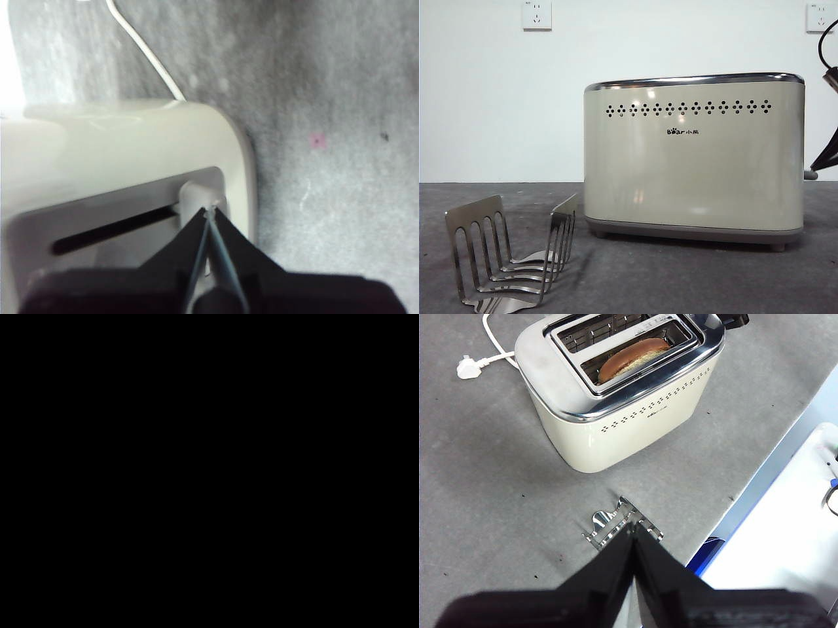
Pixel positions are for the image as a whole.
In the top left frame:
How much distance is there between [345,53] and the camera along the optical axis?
0.500 ft

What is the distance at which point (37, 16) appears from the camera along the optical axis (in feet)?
1.992

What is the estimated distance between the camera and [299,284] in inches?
2.23

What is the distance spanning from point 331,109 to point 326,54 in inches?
1.17

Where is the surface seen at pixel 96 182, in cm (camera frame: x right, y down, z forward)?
(-5.1, 1.1, 12.8)

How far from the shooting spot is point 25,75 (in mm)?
831

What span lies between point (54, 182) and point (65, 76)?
0.496 metres

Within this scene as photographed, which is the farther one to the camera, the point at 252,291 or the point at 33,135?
the point at 33,135

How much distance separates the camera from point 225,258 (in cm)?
8.9

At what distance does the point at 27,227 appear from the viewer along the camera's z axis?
11.2 cm

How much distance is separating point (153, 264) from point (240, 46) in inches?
6.52

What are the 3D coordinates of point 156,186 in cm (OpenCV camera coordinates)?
(-2.9, 1.5, 14.6)

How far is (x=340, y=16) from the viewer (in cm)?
15.0

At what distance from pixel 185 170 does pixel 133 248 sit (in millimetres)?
47

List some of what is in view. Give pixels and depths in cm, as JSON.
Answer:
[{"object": "grey button", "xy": [195, 195], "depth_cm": 14.9}]

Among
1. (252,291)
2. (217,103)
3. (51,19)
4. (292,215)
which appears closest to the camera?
(252,291)

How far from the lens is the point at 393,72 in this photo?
0.451ft

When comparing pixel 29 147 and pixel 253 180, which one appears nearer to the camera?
pixel 29 147
